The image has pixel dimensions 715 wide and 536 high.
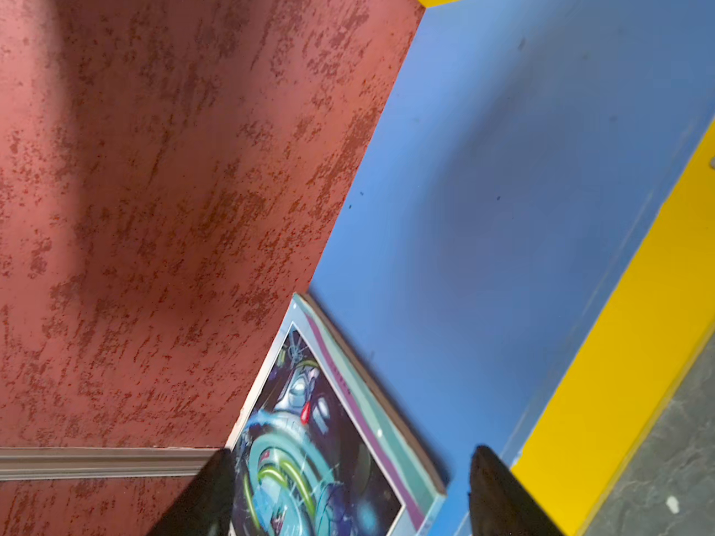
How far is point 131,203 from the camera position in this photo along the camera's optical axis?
0.340 metres

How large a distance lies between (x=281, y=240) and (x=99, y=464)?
21.34 inches

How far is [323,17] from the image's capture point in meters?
0.281

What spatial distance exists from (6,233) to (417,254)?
37.0cm

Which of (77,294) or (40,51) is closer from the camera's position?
(40,51)

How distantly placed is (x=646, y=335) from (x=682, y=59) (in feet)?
0.531

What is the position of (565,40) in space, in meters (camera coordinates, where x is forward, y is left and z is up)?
(0.179, -0.098, 0.102)

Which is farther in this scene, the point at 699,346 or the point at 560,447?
the point at 560,447

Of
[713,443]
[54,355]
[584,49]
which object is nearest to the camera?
[584,49]

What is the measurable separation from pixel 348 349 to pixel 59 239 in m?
0.304

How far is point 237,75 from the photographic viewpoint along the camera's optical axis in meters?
0.292

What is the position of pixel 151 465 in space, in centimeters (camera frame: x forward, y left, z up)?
(68.2, 38.1, -34.1)

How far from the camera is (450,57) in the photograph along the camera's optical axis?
24.4 cm

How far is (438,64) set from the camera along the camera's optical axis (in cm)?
25.1

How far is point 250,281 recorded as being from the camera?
0.455 m

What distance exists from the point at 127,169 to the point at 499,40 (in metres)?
0.304

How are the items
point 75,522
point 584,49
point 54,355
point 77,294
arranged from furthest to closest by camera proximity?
point 75,522 → point 54,355 → point 77,294 → point 584,49

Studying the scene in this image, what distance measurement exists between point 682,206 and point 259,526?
350 millimetres

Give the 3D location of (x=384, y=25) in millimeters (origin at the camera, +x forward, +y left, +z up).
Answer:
(298, -21, 184)

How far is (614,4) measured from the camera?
0.164 meters

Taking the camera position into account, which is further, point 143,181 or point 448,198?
point 143,181

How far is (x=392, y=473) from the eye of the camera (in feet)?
0.620

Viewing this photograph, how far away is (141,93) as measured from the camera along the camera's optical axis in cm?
28.1
